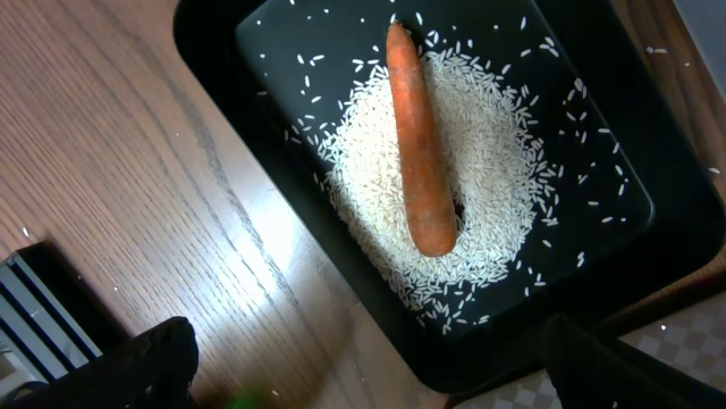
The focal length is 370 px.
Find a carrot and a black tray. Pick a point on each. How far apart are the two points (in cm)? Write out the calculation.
Carrot: at (427, 192), depth ≈ 20.9 cm
Black tray: at (672, 209), depth ≈ 21.4 cm
Offset across the image ≈ 14.6 cm
Depth offset = 21.4 - 20.9 = 0.5 cm
Straight-line distance = sqrt(offset across the image^2 + depth offset^2) = sqrt(14.6^2 + 0.5^2) = 14.6 cm
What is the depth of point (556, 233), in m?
0.233
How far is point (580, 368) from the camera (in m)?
0.079
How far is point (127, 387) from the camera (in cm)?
7.0
